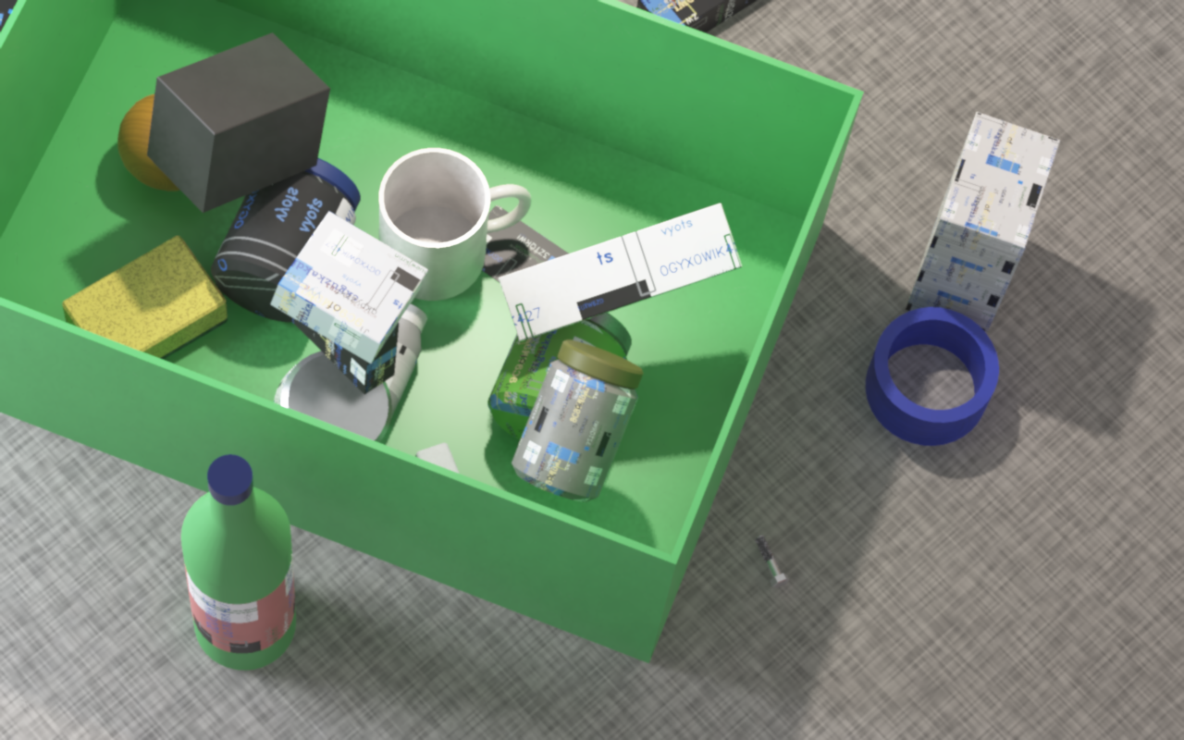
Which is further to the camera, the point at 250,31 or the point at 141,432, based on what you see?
the point at 250,31

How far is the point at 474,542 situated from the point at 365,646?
0.143 meters

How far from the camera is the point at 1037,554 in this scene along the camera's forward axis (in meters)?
2.412

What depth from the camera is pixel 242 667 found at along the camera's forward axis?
2.326 m

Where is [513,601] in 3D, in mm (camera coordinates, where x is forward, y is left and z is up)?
(2346, 59, -174)

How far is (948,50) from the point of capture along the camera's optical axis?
2.584m

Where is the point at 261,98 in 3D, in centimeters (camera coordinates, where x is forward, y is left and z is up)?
(232.0, 24.5, 20.1)

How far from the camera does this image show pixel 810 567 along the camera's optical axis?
2.395 meters

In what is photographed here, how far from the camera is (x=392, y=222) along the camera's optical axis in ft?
8.130

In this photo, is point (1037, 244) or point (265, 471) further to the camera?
point (1037, 244)

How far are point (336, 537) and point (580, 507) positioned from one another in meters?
0.188

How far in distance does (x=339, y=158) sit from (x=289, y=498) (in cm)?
31.7

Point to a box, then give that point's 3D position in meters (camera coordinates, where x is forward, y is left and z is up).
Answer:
(620, 272), at (2.325, -0.021, 0.072)

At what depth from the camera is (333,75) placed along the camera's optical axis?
253.2cm

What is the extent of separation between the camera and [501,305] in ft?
8.076

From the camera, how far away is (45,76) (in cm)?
241.3

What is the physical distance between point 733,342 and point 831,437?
0.108 meters
